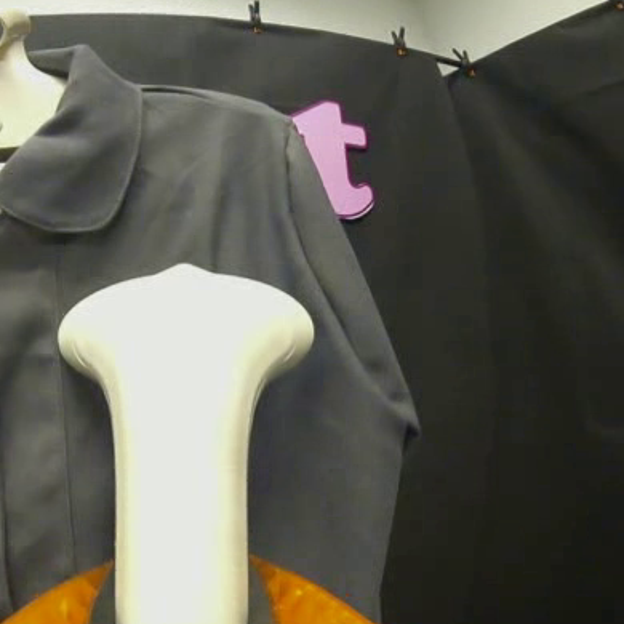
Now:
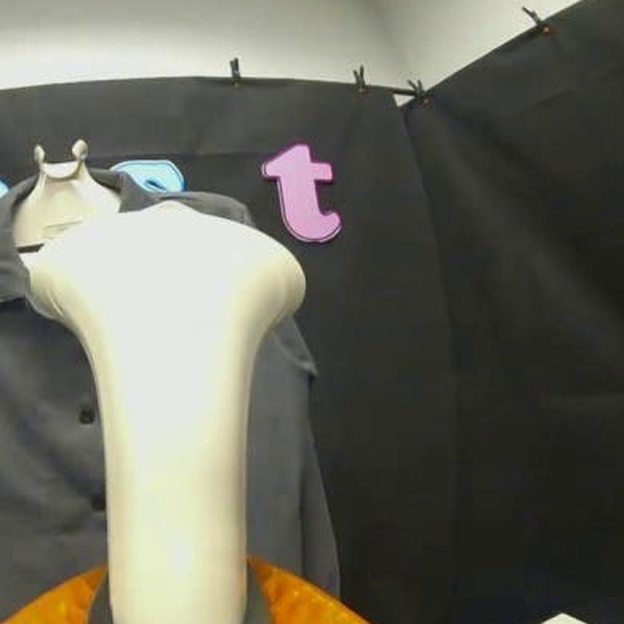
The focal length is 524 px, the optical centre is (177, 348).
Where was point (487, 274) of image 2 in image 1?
[540, 275]
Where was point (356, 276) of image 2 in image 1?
[389, 260]
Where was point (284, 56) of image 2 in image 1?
[310, 10]
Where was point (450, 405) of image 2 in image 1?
[482, 430]
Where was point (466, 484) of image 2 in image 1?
[490, 523]
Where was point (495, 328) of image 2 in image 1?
[545, 341]
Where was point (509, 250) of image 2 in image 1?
[569, 248]
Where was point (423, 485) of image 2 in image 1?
[442, 524]
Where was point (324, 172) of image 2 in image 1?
[356, 135]
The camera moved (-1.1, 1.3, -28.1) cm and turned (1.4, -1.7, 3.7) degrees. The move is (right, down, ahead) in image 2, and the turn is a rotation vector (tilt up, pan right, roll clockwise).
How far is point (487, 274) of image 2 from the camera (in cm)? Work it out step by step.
Match in image 1: (540, 275)
Lens distortion: too large to triangulate
Depth ≈ 119.4 cm
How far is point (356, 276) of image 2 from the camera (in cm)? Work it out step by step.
Match in image 1: (389, 260)
Lens distortion: too large to triangulate
Depth ≈ 128.9 cm
